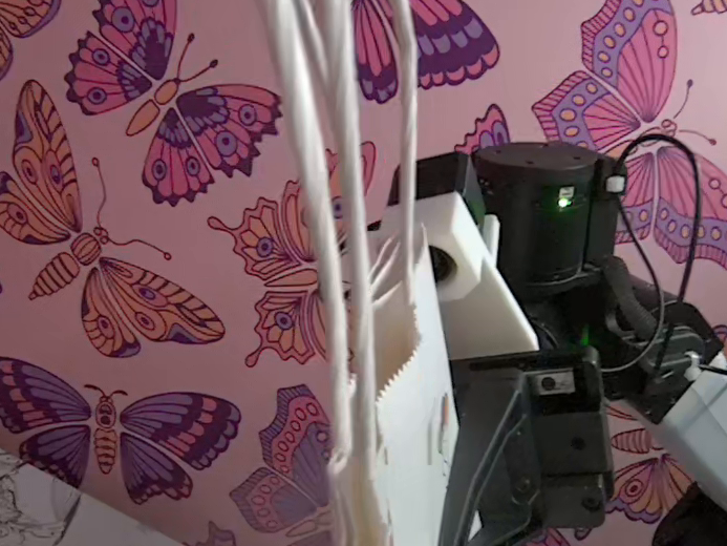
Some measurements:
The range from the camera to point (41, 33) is 77.2 cm.
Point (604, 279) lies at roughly 38.0 cm from the camera.
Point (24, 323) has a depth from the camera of 80.4 cm.
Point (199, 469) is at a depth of 78.6 cm.
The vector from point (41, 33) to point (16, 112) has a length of 8.2 cm.
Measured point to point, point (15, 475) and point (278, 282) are 34.7 cm apart.
